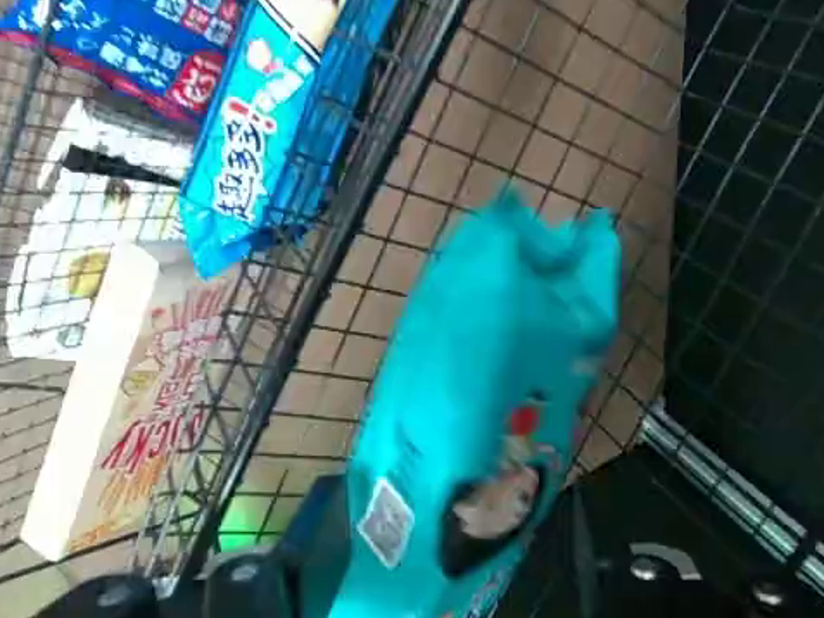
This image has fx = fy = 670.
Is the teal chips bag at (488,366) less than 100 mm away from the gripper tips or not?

Yep.

